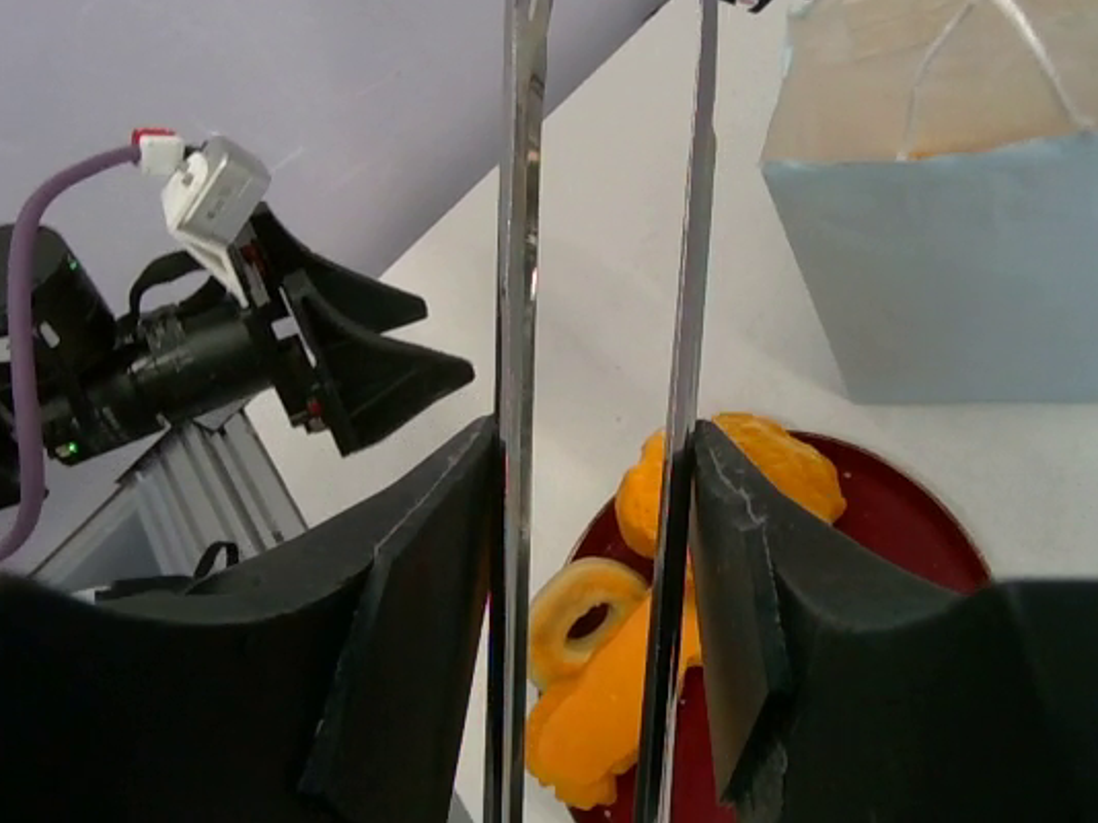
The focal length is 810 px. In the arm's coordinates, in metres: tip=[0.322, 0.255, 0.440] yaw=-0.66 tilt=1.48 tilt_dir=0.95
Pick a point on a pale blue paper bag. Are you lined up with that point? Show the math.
Pale blue paper bag: pixel (1041, 252)
Going straight down, the gripper lands at: (878, 736)
Error right in the picture ≈ 0.130 m
Error up in the picture ≈ 0.183 m
Picture right, in the arm's axes = (cos(yaw), sin(yaw)) = (cos(-0.66), sin(-0.66)) = (0.790, -0.613)
Picture up, in the arm's axes = (-sin(yaw), cos(yaw)) = (0.613, 0.790)
Move = error right * picture right + error up * picture up = 0.130 * (0.790, -0.613) + 0.183 * (0.613, 0.790) = (0.215, 0.065) m
New position = tip + move = (0.322, 0.255) + (0.215, 0.065) = (0.537, 0.320) m
Length of the move = sqrt(0.215^2 + 0.065^2) = 0.225 m
Lined up (within 0.02 m)? 0.225 >= 0.02, so no
